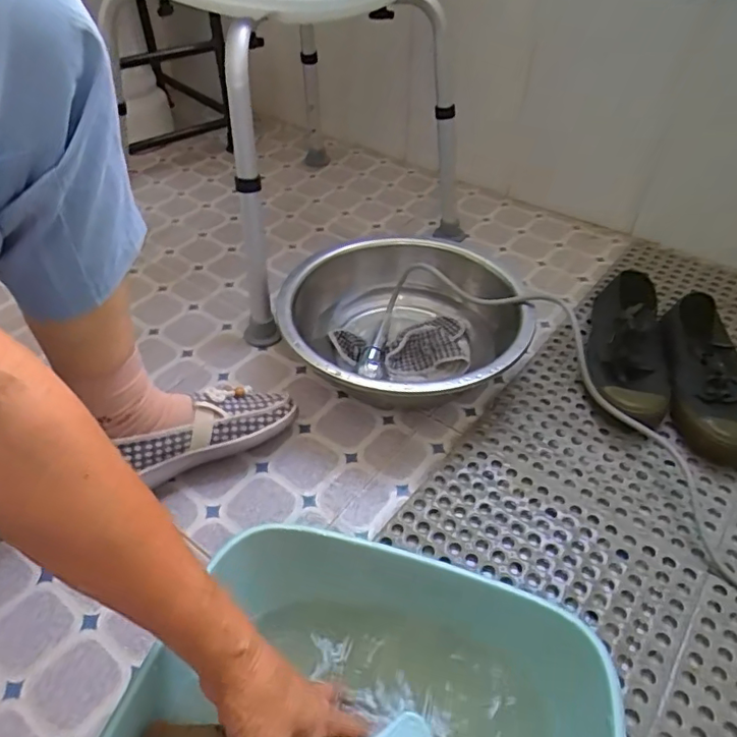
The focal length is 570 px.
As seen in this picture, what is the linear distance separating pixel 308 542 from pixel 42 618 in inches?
11.41

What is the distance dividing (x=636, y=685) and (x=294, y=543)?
0.329 metres

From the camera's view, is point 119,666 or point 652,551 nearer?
point 119,666

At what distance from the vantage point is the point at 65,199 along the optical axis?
1.386ft

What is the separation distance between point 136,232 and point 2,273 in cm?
11.2

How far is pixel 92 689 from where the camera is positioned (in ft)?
1.624

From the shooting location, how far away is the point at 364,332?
814 mm

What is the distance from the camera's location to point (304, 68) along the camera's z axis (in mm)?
1187

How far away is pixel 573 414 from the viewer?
28.75 inches

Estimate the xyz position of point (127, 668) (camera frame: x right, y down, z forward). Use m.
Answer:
(-0.215, 0.268, 0.507)

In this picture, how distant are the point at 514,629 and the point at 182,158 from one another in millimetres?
1237

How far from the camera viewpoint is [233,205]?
3.755ft

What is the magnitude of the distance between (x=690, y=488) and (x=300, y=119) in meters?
1.155

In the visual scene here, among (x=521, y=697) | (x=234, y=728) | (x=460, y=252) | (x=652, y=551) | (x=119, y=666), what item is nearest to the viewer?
(x=234, y=728)

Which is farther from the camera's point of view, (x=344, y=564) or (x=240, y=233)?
(x=240, y=233)

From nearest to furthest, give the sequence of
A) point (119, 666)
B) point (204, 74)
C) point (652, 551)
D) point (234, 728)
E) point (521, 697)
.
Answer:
point (234, 728)
point (521, 697)
point (119, 666)
point (652, 551)
point (204, 74)

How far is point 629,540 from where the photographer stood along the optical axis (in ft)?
1.969

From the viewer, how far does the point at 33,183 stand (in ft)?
1.296

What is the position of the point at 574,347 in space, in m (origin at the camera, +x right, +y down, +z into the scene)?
(0.297, -0.030, 0.817)

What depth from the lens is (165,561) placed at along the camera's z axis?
0.338 m

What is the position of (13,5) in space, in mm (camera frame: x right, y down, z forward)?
(-216, -221, 345)

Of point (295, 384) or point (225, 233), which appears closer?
point (295, 384)

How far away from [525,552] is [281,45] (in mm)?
1083
